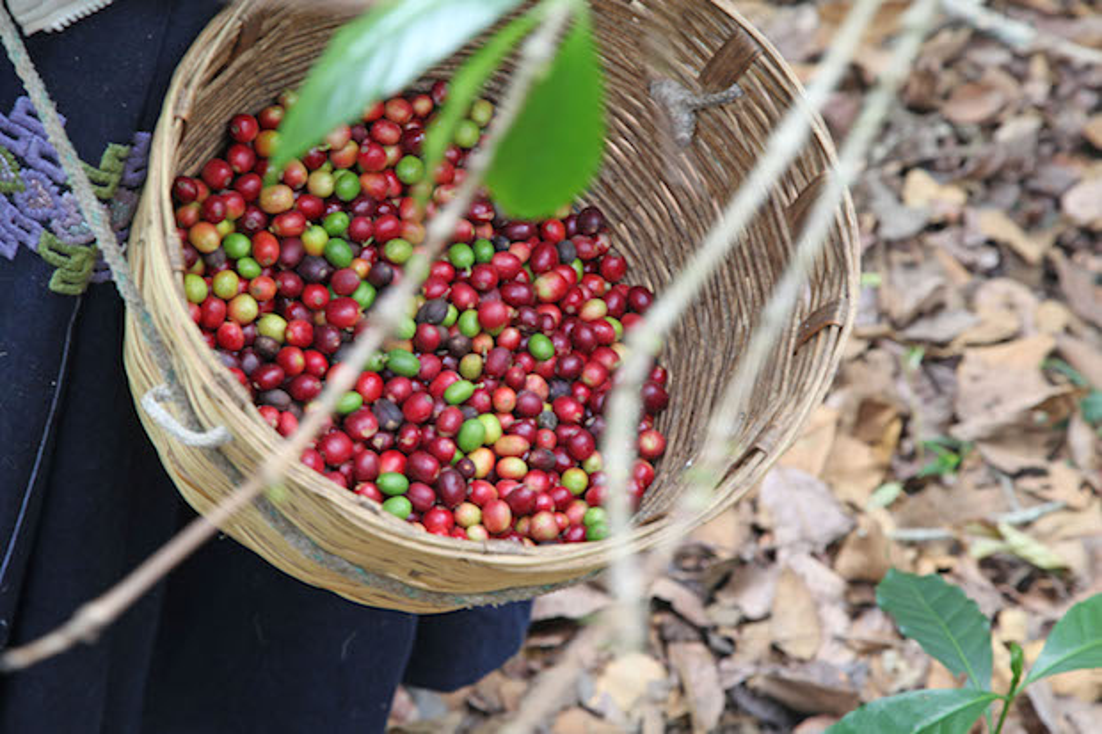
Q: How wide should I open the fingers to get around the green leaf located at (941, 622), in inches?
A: 1.6
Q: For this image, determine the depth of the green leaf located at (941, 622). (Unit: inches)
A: 39.0
